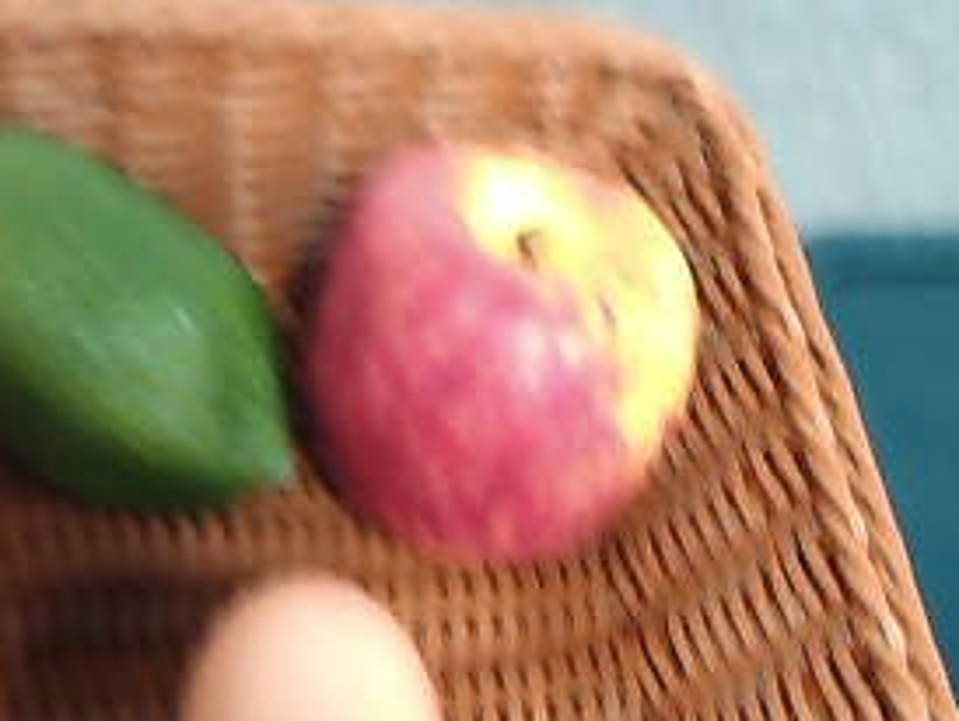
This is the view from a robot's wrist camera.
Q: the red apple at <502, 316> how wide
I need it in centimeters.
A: 6.7
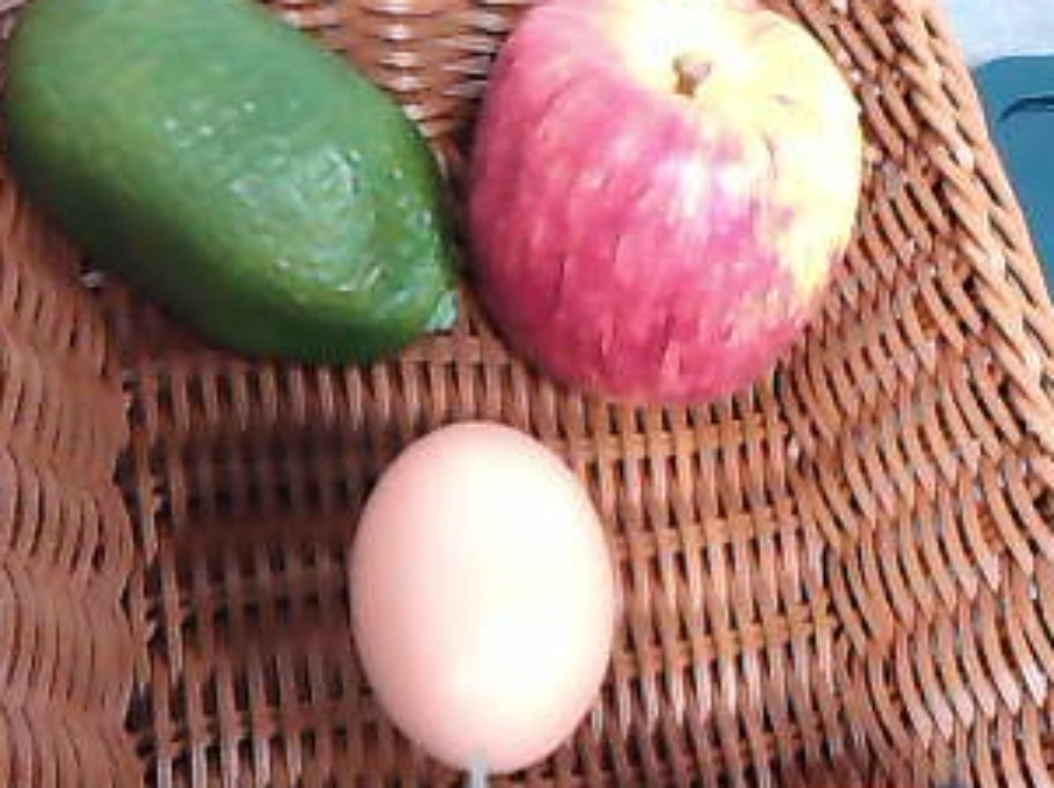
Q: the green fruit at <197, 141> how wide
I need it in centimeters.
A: 5.2
